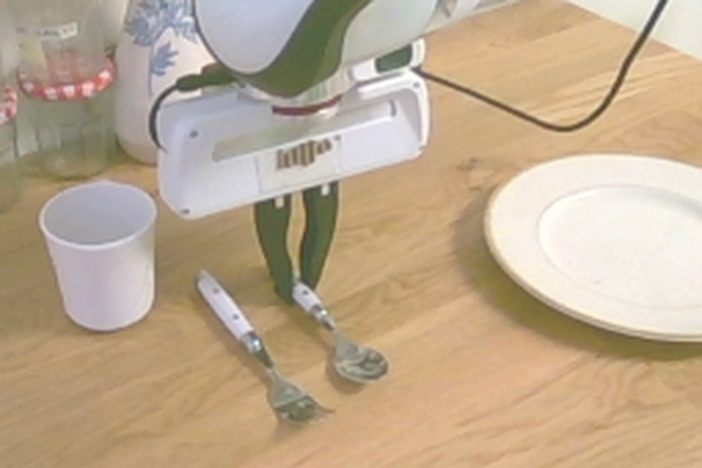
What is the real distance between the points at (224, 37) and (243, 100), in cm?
15.2
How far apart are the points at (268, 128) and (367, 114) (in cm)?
7.7
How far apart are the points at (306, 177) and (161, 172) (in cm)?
10.3
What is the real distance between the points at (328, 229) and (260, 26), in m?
0.277
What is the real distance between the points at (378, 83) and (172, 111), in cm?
14.3
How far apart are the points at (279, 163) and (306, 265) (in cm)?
10.9
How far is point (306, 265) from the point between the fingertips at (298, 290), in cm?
2.1
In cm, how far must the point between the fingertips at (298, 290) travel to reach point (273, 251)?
5.5
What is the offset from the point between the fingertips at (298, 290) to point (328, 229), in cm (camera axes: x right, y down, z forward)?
2.1, -4.5, -3.0
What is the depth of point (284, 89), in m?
0.566
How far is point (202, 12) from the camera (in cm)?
56.5
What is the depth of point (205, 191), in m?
0.724
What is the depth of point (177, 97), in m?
0.700
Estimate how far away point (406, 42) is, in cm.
60.0
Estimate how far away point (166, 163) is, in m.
0.714
